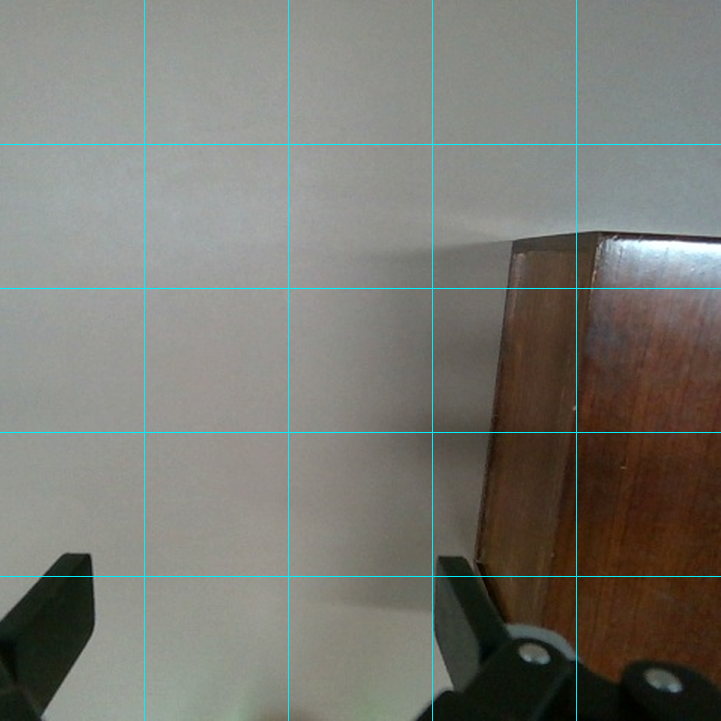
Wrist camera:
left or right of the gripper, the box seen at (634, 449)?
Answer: right
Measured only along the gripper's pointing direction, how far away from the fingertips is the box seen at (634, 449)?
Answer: approximately 21.7 cm
